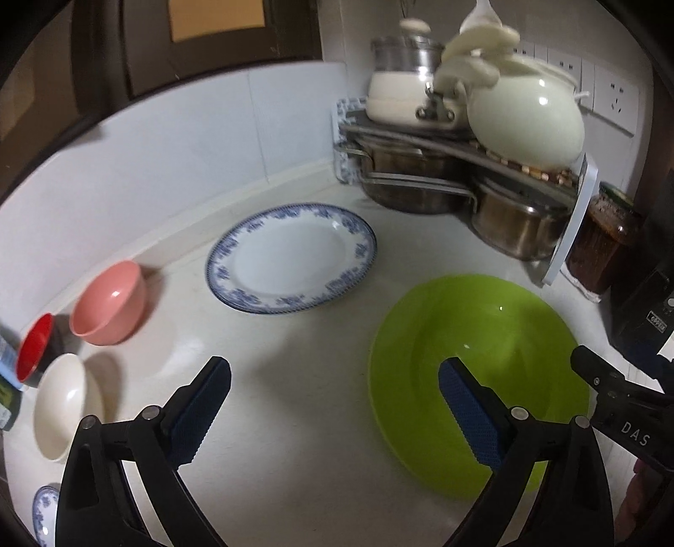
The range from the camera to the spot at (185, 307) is 275 mm.
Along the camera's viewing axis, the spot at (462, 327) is 222 mm out.
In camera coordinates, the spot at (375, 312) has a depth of 250 mm.
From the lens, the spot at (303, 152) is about 404 mm away.
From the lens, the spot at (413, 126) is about 289 mm away.
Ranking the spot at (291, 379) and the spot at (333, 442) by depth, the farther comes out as the spot at (291, 379).
